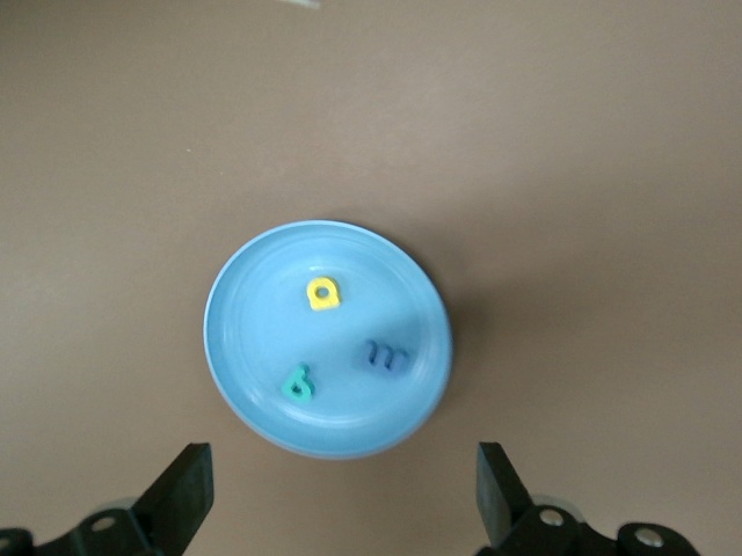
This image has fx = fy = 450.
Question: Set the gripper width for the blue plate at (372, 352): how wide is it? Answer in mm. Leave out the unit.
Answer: 198

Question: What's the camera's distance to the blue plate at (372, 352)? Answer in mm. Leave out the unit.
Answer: 368

